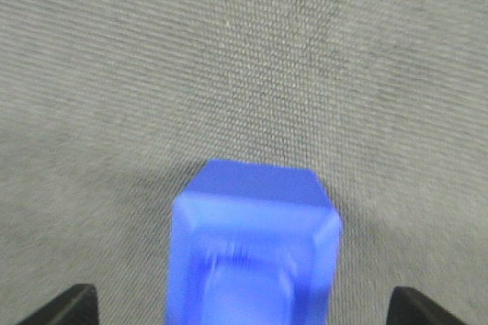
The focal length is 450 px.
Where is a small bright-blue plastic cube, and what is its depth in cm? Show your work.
Location: (256, 229)
Edge pixels: (170, 247), (334, 272)
Apparent span = √((334 - 170)² + (272 - 247)²) = 166 px
Actual span ≈ 4.6 cm
Depth = focal length · actual span / apparent span = 450 · 4.6 / 166 = 12.5 cm
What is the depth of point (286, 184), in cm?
15.3
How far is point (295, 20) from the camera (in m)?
0.180
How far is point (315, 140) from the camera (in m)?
0.189
